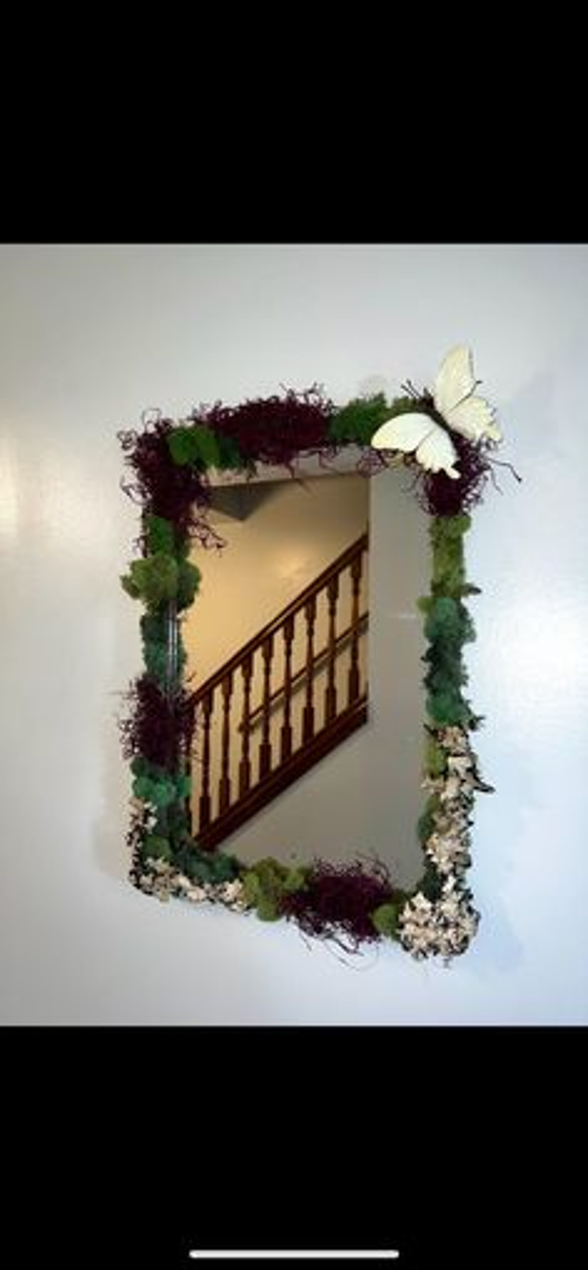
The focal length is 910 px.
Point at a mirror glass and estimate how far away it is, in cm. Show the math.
Position in the image: (312, 671)
Edges: (307, 860), (312, 461)
Size in pixels = √((312 − 307)² + (860 − 461)²) = 399 px
Real size ≈ 37.6 cm
Distance = focal length × real size / size in pixels = 910 × 37.6 / 399 = 85.8 cm
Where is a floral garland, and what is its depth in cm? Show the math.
Position in the image: (165, 696)
Edges: (310, 930), (315, 387)
Size in pixels = √((315 − 310)² + (930 − 387)²) = 543 px
Real size ≈ 50.6 cm
Distance = focal length × real size / size in pixels = 910 × 50.6 / 543 = 84.8 cm
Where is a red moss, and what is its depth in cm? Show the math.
Position in the image: (275, 424)
Edges: (193, 417), (327, 424)
Size in pixels = √((327 − 193)² + (424 − 417)²) = 134 px
Real size ≈ 12.7 cm
Distance = focal length × real size / size in pixels = 910 × 12.7 / 134 = 86.2 cm
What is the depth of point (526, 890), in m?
0.869
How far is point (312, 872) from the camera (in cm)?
84.8
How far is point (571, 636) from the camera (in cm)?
87.4
